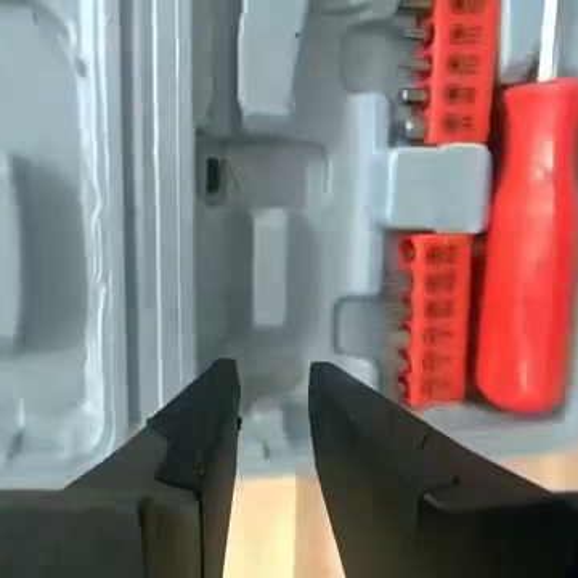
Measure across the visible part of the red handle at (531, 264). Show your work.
Physical size ≈ 8.6 cm
Edges: (518, 412), (548, 82)
Size in the image = √((548 - 518)² + (412 - 82)²) = 331 px
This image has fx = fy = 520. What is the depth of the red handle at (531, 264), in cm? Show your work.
Distance = focal length · physical size / size in the image = 520 · 8.6 / 331 = 13.5 cm
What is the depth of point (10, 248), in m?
0.131
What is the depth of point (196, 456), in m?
0.066
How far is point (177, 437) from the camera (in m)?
0.071
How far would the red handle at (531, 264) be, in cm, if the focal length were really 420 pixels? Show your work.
Distance = focal length · physical size / size in the image = 420 · 8.6 / 331 = 10.9 cm
